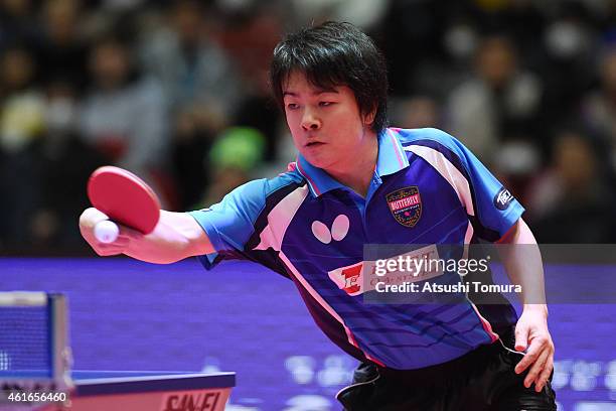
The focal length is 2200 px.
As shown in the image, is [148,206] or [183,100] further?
[183,100]

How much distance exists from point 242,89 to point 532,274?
431 inches

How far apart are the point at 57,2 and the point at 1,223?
2.82 meters

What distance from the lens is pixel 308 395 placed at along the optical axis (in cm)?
890

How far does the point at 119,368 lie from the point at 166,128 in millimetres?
7913

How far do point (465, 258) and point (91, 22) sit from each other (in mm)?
12096

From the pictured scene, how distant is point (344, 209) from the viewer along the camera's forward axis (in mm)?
7039

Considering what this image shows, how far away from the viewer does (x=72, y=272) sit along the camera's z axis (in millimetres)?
10633

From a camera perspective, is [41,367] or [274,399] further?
[274,399]

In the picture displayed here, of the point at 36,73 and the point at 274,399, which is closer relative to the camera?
the point at 274,399

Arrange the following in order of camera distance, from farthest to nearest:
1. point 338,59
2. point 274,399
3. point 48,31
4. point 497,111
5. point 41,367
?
point 48,31 > point 497,111 > point 274,399 > point 338,59 > point 41,367

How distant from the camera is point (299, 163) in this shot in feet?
23.6

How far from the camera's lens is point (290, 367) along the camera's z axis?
9281 mm

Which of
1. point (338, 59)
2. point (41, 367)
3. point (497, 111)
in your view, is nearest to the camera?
point (41, 367)

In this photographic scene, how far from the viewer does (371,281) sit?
7.03 m

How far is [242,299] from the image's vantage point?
997cm

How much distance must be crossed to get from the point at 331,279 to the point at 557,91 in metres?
9.10

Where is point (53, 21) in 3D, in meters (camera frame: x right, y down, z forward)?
(-2.17, -1.57, 18.84)

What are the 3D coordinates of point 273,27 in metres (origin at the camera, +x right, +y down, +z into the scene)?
(-0.28, -1.45, 17.92)

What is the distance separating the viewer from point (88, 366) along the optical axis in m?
9.77

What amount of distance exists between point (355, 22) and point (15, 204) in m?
3.10

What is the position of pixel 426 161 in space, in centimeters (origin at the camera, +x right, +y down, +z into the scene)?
(38, -14, 709)

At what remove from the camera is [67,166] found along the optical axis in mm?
16406
